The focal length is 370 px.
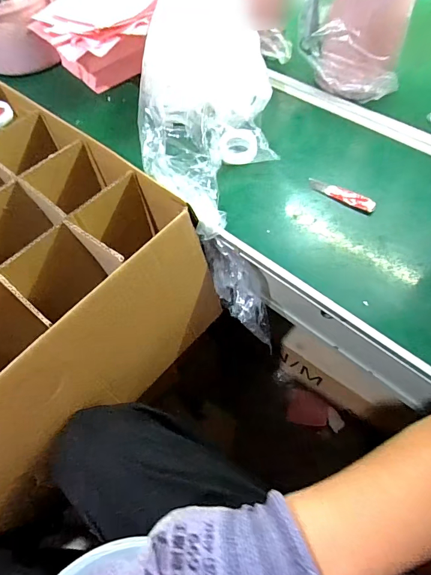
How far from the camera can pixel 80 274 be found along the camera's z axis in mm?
545

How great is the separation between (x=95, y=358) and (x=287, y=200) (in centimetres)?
36.3

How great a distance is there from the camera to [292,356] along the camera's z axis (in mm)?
1090

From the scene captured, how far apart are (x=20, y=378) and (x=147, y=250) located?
19.8 centimetres

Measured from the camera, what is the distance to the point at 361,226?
0.532 metres

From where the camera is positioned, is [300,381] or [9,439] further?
[300,381]

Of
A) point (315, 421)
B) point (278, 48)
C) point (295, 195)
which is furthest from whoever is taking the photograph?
point (315, 421)

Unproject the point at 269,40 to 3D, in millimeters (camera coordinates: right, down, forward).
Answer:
(110, -507, 757)

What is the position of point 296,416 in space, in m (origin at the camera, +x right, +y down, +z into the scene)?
(0.257, 0.411, 1.177)

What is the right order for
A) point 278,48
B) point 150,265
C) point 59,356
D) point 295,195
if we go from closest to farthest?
point 59,356 < point 150,265 < point 295,195 < point 278,48

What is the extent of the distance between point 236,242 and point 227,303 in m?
0.148

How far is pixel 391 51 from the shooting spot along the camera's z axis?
0.652 meters

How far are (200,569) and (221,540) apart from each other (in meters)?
0.019

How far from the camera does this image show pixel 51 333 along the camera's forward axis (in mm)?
403

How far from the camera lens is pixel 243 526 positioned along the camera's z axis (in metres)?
0.217

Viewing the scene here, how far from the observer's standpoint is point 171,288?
0.515m

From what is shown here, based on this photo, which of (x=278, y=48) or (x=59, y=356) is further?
(x=278, y=48)

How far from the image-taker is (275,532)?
8.30 inches

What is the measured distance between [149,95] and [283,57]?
324 mm

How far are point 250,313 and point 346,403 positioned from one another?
1.991 ft

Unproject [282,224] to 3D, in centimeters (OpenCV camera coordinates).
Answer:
(10.0, -9.4, 55.0)

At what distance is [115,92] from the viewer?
731mm

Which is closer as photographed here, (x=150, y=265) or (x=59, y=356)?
(x=59, y=356)
